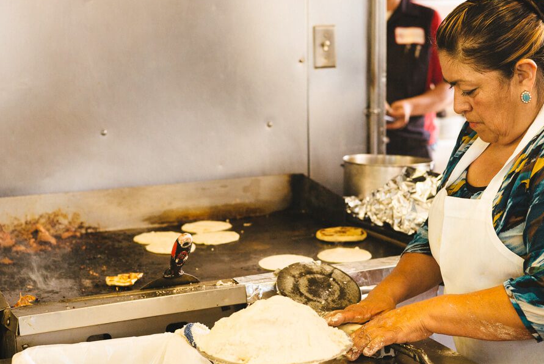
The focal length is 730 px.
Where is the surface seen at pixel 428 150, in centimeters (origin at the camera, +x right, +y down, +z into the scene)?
(97, -19, 445)

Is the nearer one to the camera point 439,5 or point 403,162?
point 403,162

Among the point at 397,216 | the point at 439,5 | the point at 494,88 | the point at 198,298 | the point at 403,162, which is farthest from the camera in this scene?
the point at 439,5

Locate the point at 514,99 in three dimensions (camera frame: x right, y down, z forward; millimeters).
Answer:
(549, -186, 1623)

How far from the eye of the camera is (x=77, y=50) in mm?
2913

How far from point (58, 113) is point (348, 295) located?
1.58 meters

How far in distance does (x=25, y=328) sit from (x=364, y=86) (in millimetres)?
2157

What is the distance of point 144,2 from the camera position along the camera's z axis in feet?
9.84

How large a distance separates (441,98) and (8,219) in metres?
2.59

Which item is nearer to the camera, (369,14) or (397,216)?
(397,216)

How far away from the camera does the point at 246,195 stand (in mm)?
3160

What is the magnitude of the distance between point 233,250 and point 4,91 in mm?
1086

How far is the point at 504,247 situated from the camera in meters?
1.58

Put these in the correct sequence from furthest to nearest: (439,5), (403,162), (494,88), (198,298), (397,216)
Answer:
(439,5) → (403,162) → (397,216) → (198,298) → (494,88)

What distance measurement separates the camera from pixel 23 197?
111 inches

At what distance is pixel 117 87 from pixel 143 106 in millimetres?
133

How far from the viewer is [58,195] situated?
2874 mm

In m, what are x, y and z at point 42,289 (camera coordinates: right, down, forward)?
(-0.68, 0.32, 2.19)

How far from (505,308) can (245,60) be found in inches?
78.2

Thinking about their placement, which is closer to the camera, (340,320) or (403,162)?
(340,320)

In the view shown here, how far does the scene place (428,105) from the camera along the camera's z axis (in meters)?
4.27

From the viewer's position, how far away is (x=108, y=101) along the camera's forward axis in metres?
2.99

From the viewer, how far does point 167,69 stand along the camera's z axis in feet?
10.1
